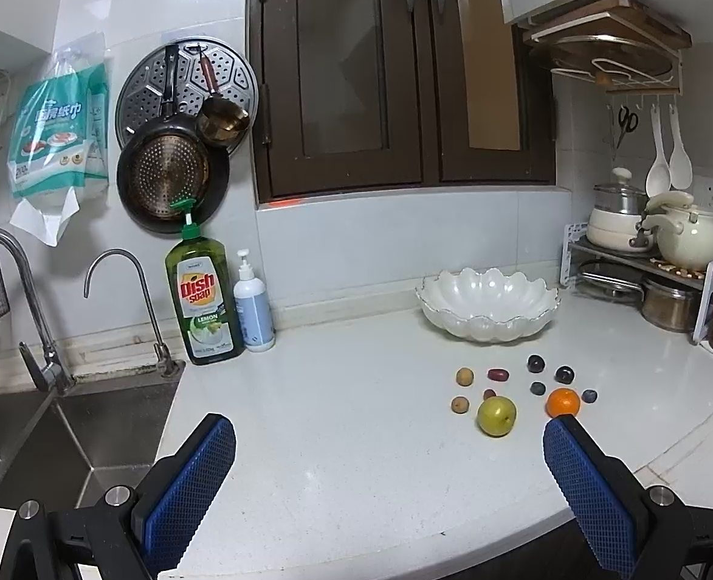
Where along the depth axis is point x=321, y=552, counting from the camera?
Approximately 28.1 centimeters.
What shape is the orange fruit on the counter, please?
Round, like a ball.
Estimate how far from the lens the pump bottle at x=253, y=305 is.
Estimated at 64.9 centimeters.
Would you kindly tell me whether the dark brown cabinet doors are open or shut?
The dark brown cabinet doors are shut.
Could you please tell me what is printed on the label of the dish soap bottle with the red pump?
The pump on the dish soap bottle is actually green, and its label reads "Dish Soap" and "Lemon".
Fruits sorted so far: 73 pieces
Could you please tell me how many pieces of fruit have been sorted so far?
So far, 73 pieces of fruit have been sorted.
